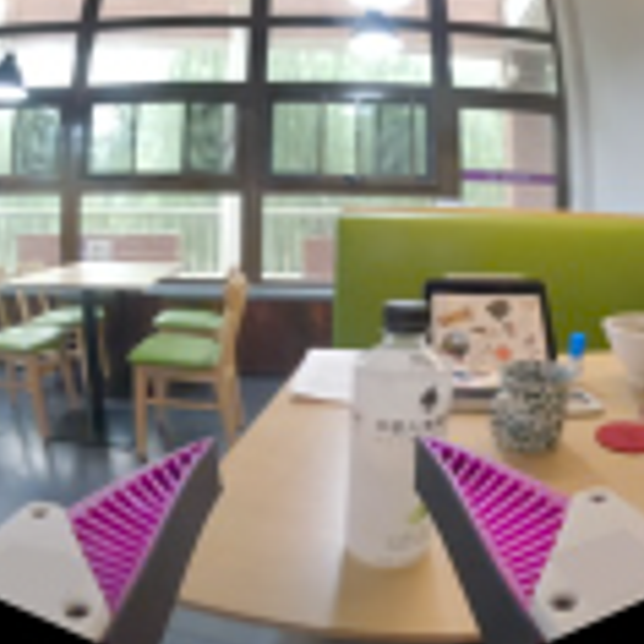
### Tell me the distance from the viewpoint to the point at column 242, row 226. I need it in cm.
318.3 cm

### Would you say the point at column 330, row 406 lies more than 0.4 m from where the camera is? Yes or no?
yes

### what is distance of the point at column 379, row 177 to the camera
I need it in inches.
124.2 in

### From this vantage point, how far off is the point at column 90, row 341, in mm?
2147 mm

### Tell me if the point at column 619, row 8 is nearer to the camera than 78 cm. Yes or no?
no

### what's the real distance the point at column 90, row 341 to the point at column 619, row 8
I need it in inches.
135.8 in

